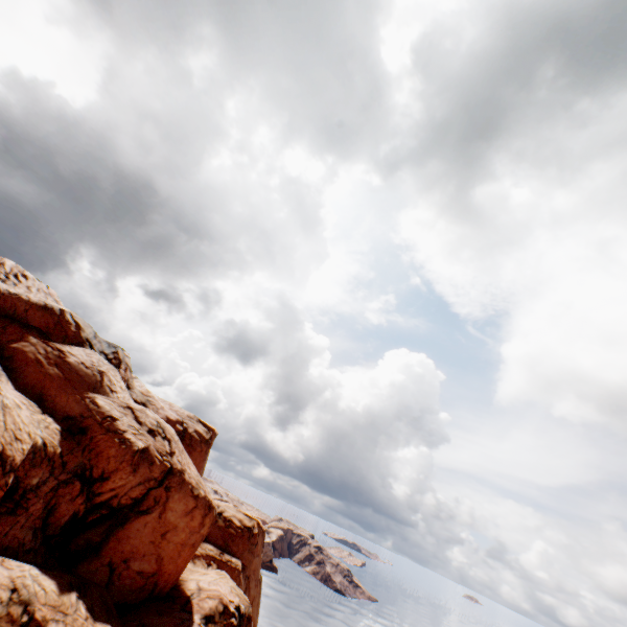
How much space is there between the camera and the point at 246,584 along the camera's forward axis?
46.7 meters

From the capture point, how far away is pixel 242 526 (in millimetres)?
48852

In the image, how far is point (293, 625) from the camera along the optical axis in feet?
248

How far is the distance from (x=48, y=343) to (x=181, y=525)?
18.9 m

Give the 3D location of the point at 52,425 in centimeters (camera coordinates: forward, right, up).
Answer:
(2280, -1744, -756)

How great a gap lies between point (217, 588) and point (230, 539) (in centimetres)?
1709

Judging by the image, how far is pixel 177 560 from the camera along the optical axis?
94.9 feet

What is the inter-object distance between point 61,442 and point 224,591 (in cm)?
2045

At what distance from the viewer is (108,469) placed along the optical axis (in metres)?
24.4

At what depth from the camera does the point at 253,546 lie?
48.8 metres

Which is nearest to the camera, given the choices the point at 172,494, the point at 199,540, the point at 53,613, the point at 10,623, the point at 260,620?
the point at 10,623

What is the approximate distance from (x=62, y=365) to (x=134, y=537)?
579 inches

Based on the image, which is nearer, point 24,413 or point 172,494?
point 24,413

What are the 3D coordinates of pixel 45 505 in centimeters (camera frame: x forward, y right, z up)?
(2113, -1661, -1192)

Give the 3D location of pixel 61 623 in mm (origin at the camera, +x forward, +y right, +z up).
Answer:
(16488, -12206, -15023)

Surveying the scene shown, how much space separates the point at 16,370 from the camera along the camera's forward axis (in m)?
24.1

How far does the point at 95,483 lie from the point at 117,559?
695 centimetres

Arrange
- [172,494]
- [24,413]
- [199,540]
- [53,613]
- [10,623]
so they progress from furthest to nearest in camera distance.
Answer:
[199,540] > [172,494] > [24,413] > [53,613] > [10,623]

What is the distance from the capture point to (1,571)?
16.0 metres

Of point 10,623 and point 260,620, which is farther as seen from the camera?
point 260,620

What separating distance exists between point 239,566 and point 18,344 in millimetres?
37575

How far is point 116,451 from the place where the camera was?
24765 millimetres

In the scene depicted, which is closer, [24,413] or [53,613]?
[53,613]
